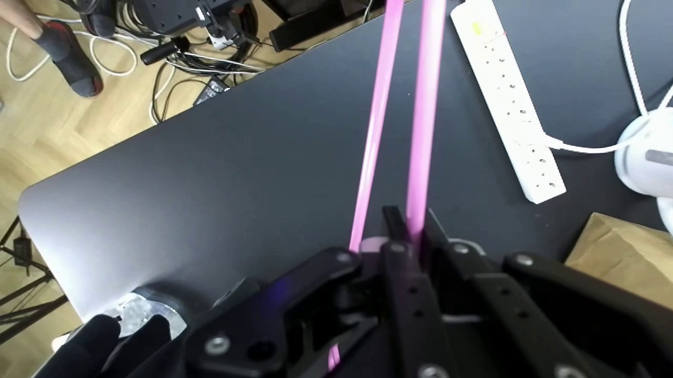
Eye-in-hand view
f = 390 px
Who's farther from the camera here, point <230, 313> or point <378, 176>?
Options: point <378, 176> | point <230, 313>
point <378, 176>
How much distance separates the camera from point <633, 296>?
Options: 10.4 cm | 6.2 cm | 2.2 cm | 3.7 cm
10.4 cm
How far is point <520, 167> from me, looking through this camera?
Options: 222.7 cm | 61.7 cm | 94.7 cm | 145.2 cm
61.7 cm
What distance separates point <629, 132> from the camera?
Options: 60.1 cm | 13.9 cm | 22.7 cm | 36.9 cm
60.1 cm
